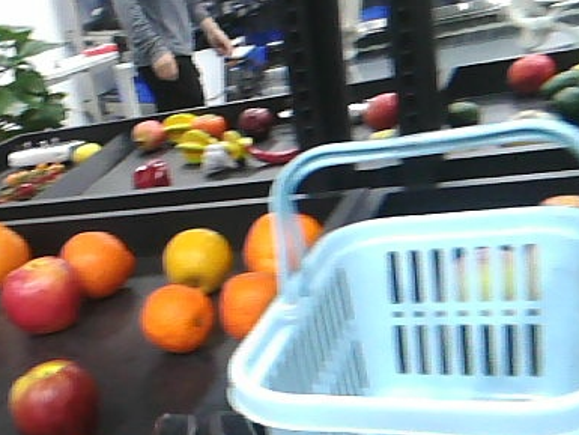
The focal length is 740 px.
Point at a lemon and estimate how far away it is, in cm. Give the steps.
Pixel: (197, 255)
Opposite edges: (164, 247), (230, 268)
Apparent size = √((230 − 164)² + (268 − 247)²) = 69 px
Real size ≈ 8.6 cm
Depth = focal length × real size ÷ apparent size = 740 × 8.6 ÷ 69 = 92.2 cm
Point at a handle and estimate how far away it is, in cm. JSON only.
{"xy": [546, 130], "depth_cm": 38.8}
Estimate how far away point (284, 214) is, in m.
0.470
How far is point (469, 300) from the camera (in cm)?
58.4
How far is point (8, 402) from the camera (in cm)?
77.9
